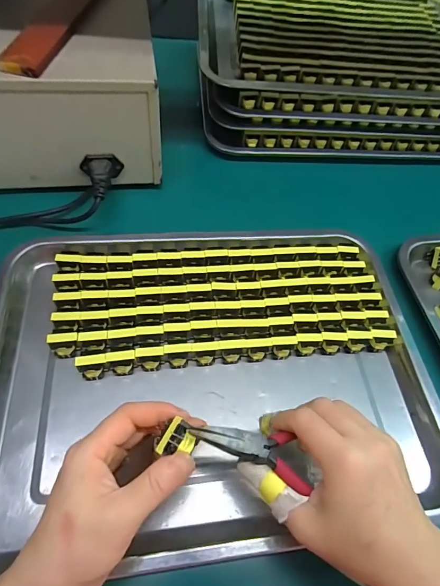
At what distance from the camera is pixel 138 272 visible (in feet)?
1.207

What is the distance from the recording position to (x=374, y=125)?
0.504 m

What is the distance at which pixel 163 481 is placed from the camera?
0.216 m

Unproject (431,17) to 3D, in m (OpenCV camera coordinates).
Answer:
(0.322, -0.419, 0.549)

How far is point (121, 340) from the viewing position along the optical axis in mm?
333

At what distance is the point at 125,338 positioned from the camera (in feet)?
1.095

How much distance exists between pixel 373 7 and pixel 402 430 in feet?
1.977

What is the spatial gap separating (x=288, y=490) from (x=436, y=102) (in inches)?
19.99

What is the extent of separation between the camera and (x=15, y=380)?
0.323 metres

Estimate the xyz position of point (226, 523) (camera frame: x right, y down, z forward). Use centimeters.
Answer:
(0.5, 17.4, 27.9)

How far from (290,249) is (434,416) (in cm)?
20.8

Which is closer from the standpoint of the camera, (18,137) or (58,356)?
(58,356)

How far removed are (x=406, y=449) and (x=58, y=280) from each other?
0.352 meters

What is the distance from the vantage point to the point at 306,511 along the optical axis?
21.8 centimetres

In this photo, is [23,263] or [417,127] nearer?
[23,263]

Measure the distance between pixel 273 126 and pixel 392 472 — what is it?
43.5 centimetres

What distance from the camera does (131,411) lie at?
0.242m

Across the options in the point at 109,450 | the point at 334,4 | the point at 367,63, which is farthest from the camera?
the point at 334,4

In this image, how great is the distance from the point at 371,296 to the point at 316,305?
5.9 centimetres

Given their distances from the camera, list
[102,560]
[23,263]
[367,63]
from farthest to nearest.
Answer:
1. [367,63]
2. [23,263]
3. [102,560]

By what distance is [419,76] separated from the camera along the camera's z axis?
461 millimetres

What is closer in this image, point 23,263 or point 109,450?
point 109,450

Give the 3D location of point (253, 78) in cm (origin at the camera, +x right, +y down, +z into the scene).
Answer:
(4.2, -26.4, 44.9)
